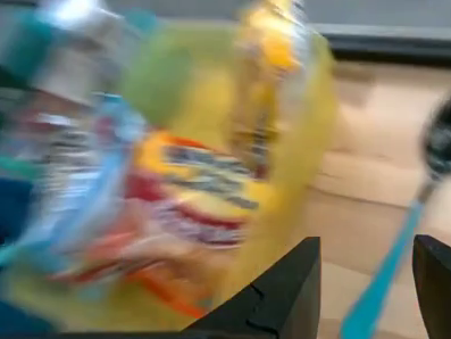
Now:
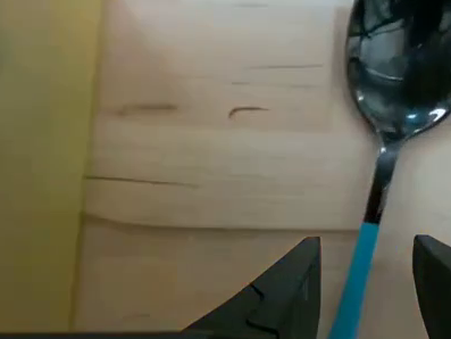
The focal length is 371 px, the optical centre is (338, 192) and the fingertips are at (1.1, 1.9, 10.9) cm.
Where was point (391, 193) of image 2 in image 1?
[432, 195]
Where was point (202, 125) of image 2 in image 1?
[361, 159]
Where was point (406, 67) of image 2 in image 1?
[445, 146]
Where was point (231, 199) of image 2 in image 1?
[363, 188]
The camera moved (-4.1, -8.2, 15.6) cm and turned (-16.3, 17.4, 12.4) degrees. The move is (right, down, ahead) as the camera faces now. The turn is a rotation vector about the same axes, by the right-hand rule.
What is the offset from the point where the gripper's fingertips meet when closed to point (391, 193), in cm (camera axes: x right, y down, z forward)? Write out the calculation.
In image 1: (432, 195)
Lens distortion: small
Without the rotation = (432, 195) rotated by (16.3, -17.4, -12.4) degrees = (306, 80)
Parallax in y = 80 − 193 = -113 px
Pixels from centre = 80 − 192 = -112 px
Depth = (focal length × move down − pixels from centre × move ahead) / parallax = (371 × (-8.2) − (-112) × 15.6) / (-113) = (-3042.2 − (-1747.2)) / (-113) = -1295 / (-113) = 11.5 cm
Right of the camera = (x − centre x) × depth / focal length = (391 − 338) × 11.5 / 371 = 1.6 cm
Down from the camera = (y − centre y) × depth / focal length = (193 − 192) × 11.5 / 371 = 0.0 cm
Offset = (right, down, depth) − fingertips = (1.6, 0.0, 11.5) − (1.1, 1.9, 10.9) = (0.5, -1.9, 0.6) cm
Between the fingers? maybe
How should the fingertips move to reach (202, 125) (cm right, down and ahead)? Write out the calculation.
In image 1: (361, 159)
Lens distortion: small
Without the rotation = (361, 159) rotated by (16.3, -17.4, -12.4) degrees = (223, 52)
Parallax in y = 52 − 125 = -73 px
Pixels from centre = 52 − 192 = -140 px
Depth = (focal length × move down − pixels from centre × move ahead) / parallax = (371 × (-8.2) − (-140) × 15.6) / (-73) = (-3042.2 − (-2184)) / (-73) = -858.2 / (-73) = 11.8 cm
Right of the camera = (x − centre x) × depth / focal length = (202 − 338) × 11.8 / 371 = -4.3 cm
Down from the camera = (y − centre y) × depth / focal length = (125 − 192) × 11.8 / 371 = -2.1 cm
Offset = (right, down, depth) − fingertips = (-4.3, -2.1, 11.8) − (1.1, 1.9, 10.9) = (-5.4, -4.0, 0.9) cm
Between the fingers? no
